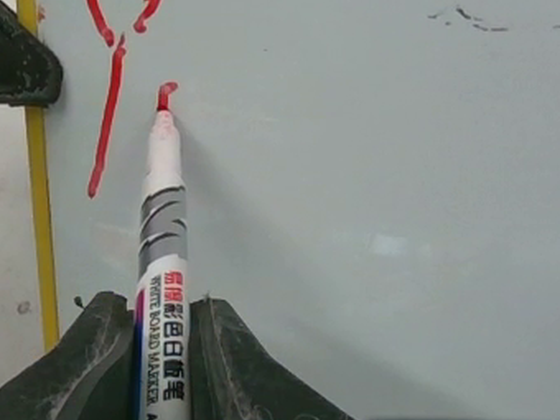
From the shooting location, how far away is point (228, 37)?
174 millimetres

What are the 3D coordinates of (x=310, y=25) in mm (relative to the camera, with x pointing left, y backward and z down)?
(-6, -168, -42)

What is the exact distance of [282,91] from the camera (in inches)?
6.92

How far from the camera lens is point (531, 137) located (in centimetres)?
16.4

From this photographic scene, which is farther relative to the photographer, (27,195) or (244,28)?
(27,195)

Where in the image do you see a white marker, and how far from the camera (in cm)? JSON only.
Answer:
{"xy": [162, 257], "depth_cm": 13.9}

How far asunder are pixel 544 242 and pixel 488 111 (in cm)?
3.4

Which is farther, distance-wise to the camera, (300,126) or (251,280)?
(251,280)

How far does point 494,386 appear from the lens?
190 mm

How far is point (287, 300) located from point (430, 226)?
4.4 centimetres

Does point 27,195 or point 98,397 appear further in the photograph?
point 27,195

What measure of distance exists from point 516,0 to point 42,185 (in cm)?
13.2

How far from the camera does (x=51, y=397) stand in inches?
3.32

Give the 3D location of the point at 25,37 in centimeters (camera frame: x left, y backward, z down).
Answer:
(6.6, -17.9, -4.5)

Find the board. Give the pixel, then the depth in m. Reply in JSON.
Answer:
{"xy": [471, 160], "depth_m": 0.170}

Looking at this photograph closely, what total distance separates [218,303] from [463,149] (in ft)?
0.235

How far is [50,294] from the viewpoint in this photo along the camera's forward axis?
0.216 m

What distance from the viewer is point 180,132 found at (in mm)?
186

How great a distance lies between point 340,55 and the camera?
16.9cm
